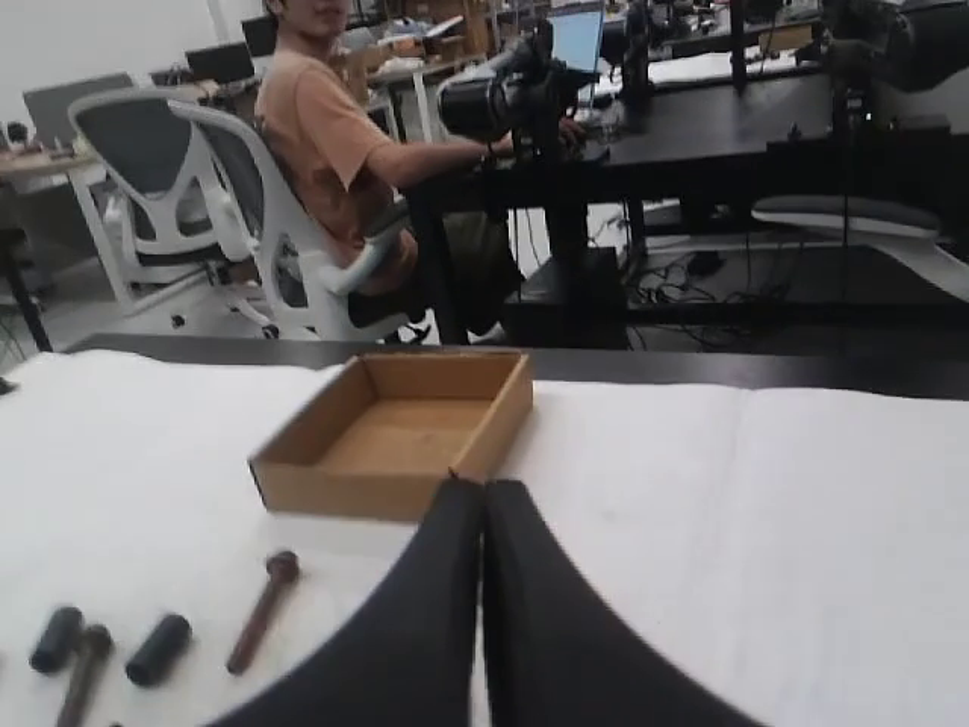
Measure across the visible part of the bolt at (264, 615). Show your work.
Physical span ≈ 7.2 cm
Edges: (241, 675), (290, 551)
Span in the image = √((290 - 241)² + (675 - 551)²) = 133 px
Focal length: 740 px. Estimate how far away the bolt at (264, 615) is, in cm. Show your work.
Depth = focal length · physical span / span in the image = 740 · 7.2 / 133 = 40.1 cm
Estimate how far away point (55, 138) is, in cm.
421.8
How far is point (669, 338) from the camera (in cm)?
222.1
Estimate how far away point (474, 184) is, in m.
1.474
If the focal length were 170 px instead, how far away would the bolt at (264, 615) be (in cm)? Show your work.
Depth = focal length · physical span / span in the image = 170 · 7.2 / 133 = 9.2 cm
